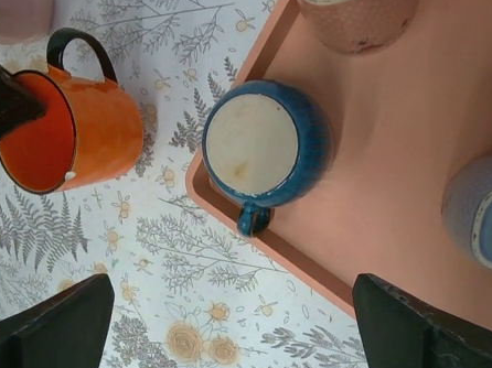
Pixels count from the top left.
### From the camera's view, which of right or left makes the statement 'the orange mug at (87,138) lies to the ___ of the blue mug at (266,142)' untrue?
right

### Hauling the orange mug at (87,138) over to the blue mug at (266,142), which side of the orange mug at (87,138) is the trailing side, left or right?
left

